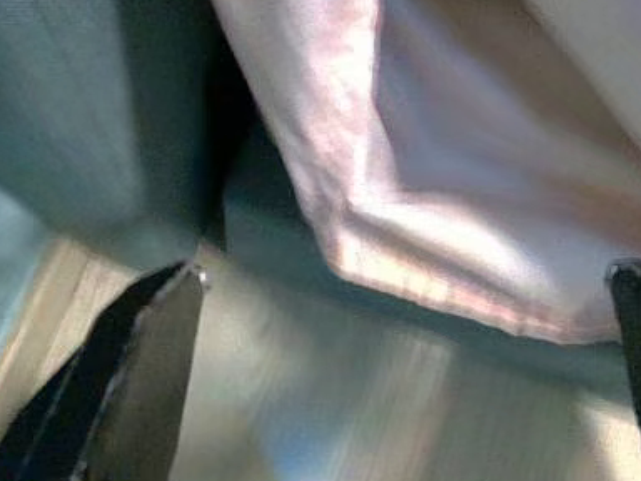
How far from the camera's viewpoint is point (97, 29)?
176 mm

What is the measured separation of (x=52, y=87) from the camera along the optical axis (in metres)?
0.196

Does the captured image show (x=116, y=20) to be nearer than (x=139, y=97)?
Yes

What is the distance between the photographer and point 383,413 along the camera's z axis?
0.563 meters

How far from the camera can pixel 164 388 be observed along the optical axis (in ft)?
0.311

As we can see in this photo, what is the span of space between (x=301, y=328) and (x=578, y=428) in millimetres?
251

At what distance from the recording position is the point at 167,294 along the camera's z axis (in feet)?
0.318

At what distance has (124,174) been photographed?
0.928 feet

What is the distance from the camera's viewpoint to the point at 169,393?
0.098 m

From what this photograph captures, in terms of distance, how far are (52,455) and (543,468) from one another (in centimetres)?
56.5

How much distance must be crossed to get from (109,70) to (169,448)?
0.134 metres

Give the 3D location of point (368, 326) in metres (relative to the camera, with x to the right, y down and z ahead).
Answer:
(0.040, 0.072, 0.574)

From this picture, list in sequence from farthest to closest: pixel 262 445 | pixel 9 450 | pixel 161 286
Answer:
pixel 262 445
pixel 161 286
pixel 9 450

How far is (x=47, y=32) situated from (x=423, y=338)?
455 mm

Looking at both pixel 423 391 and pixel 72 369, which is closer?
pixel 72 369

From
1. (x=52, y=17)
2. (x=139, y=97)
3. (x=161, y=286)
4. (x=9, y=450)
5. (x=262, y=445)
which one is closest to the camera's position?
(x=9, y=450)

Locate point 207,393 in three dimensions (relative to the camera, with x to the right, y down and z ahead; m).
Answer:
(-0.089, 0.120, 0.551)

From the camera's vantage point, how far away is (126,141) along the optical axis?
24.8 centimetres

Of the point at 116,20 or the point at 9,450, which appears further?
the point at 116,20

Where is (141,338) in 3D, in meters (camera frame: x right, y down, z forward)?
(-0.022, 0.012, 0.087)

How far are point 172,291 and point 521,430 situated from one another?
1.745 feet

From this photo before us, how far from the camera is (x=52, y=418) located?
7.6cm

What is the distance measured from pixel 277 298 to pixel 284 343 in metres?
0.037
